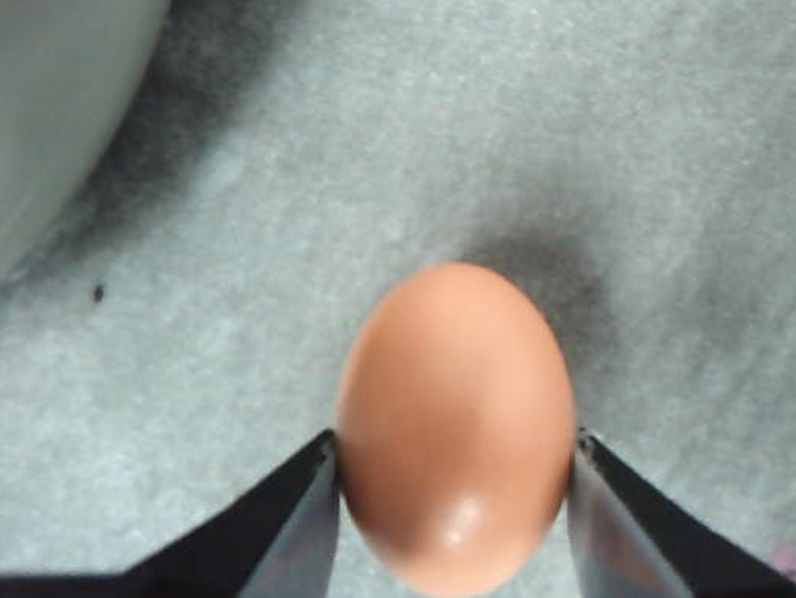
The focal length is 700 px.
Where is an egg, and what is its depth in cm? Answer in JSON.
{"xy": [456, 431], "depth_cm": 10.9}
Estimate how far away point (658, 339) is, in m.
0.14
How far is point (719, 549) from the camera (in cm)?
9.0
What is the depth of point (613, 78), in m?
0.14
